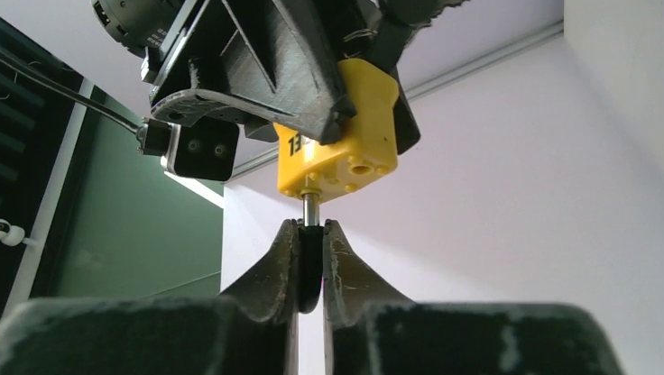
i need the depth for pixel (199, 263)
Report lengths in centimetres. I'd say 237.9 centimetres.
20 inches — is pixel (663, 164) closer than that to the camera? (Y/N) N
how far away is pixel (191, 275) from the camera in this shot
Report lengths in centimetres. It's roughly 236.5 centimetres from the lens.
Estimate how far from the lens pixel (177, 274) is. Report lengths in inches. It's 95.6 inches away.
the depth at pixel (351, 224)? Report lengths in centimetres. Roughly 88.0 centimetres.
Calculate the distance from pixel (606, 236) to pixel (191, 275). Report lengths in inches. I get 87.0 inches.
